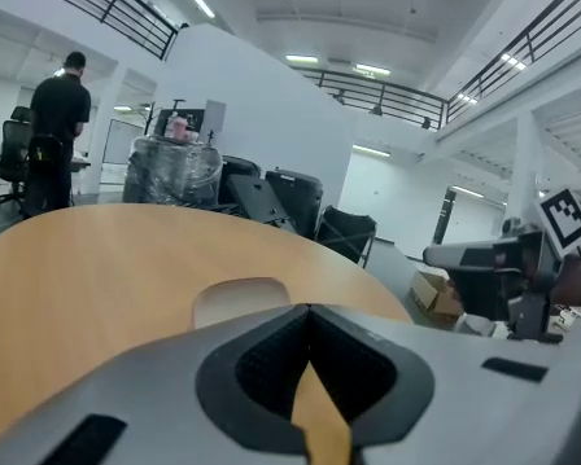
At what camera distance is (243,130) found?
248.2cm

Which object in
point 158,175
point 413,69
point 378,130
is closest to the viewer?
point 158,175

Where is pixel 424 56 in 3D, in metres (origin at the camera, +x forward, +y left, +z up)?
(3.438, -3.744, 4.860)

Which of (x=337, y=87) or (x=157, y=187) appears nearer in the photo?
(x=157, y=187)

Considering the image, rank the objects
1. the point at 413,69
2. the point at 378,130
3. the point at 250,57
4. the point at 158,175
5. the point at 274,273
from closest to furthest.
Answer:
the point at 274,273
the point at 158,175
the point at 250,57
the point at 378,130
the point at 413,69

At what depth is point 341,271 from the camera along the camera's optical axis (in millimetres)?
616

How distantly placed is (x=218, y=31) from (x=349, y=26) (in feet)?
12.08

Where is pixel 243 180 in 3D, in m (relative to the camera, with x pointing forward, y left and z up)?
(1.121, 0.284, 0.304)

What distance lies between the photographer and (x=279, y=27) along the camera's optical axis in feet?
13.48

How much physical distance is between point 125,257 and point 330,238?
5.037 ft

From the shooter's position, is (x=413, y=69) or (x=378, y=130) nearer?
(x=378, y=130)

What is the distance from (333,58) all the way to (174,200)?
6.99 m

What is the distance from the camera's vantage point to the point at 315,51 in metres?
4.79

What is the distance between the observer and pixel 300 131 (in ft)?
7.80

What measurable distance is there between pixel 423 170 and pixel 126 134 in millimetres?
7392

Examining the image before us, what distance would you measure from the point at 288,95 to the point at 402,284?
3.05 m

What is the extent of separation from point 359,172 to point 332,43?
4299mm

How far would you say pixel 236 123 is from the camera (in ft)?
8.15

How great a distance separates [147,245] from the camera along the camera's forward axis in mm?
429

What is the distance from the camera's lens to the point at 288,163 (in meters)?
2.48

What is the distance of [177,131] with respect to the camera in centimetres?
121.7

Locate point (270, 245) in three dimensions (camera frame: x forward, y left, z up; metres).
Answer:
(0.691, 0.071, -0.046)

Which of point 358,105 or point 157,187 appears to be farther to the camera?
point 358,105
